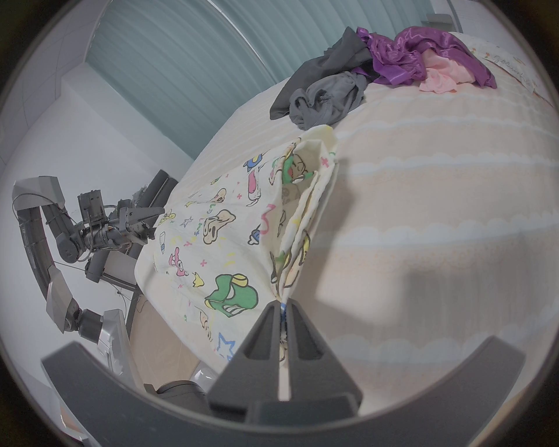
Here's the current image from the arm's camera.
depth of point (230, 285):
11.7 centimetres
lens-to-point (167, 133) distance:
164.6 centimetres
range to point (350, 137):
17.1 centimetres
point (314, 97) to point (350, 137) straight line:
8.3 centimetres
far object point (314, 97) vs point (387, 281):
Point (314, 97)
